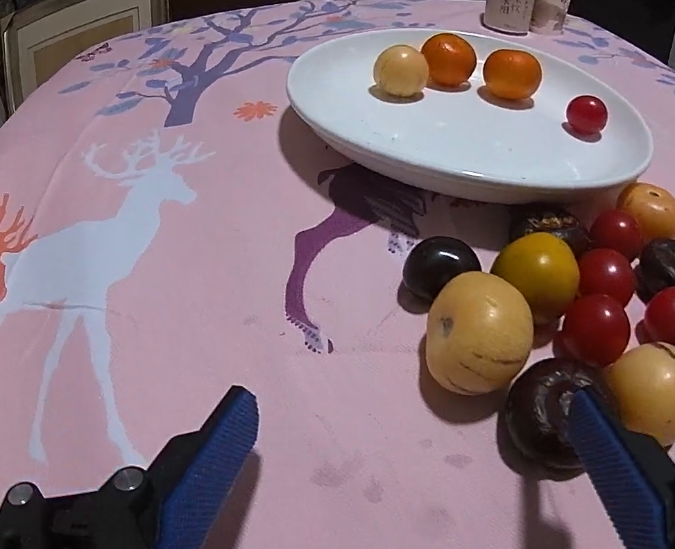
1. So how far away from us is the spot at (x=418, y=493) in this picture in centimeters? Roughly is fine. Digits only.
12
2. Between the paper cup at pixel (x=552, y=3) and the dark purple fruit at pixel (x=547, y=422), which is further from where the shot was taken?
paper cup
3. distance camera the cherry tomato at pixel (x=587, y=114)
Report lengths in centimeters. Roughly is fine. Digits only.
25
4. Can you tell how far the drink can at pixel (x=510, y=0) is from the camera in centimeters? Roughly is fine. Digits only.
44
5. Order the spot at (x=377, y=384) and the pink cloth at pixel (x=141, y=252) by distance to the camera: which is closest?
spot at (x=377, y=384)
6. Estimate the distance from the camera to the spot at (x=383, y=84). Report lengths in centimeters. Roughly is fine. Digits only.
28
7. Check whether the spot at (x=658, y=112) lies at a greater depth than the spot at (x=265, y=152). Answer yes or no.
Yes.
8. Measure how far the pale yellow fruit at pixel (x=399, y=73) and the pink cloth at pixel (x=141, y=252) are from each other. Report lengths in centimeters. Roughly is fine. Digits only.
21
